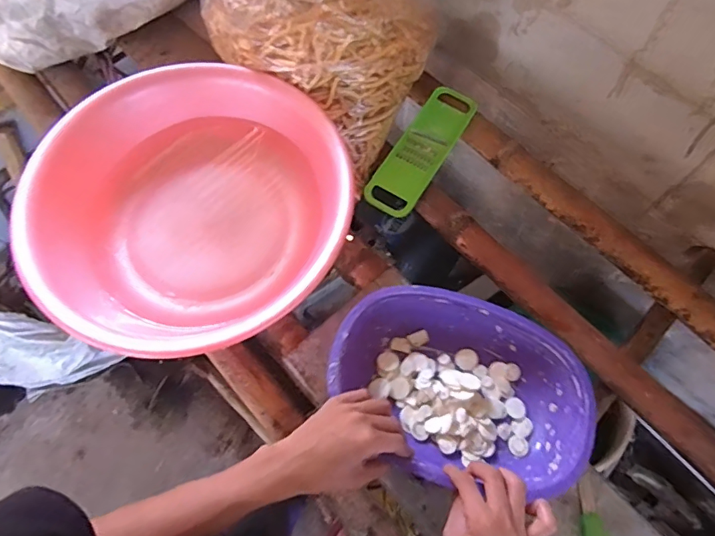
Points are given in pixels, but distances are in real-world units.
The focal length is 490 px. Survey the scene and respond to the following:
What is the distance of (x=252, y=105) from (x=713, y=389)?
1.101 m

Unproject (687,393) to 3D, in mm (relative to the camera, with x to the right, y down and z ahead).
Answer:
(748, 283, 1090)

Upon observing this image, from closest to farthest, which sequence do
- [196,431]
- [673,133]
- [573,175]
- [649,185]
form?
[673,133] → [649,185] → [573,175] → [196,431]

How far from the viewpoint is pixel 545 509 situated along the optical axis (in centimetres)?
47.8

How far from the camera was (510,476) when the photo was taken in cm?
49.2

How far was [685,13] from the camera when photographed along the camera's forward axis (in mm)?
550

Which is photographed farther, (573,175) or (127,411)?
(127,411)

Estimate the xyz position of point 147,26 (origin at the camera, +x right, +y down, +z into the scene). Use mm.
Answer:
(-375, -433, 878)

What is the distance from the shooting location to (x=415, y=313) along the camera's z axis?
2.071ft

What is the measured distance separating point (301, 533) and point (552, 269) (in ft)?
3.148

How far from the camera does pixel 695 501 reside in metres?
1.432

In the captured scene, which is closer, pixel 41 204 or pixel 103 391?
pixel 41 204

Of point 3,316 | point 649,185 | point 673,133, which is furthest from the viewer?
point 3,316

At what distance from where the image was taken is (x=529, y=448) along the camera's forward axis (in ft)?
1.947

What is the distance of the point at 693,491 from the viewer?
1440mm

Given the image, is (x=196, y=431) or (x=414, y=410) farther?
(x=196, y=431)

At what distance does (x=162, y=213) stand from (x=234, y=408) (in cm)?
92.6

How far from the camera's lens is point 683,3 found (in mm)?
546

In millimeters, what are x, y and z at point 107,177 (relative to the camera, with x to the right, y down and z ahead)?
(-351, -130, 703)

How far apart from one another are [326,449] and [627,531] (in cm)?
39.7

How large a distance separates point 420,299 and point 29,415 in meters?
1.431

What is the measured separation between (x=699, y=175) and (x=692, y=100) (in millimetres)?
122

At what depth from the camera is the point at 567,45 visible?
0.708 m
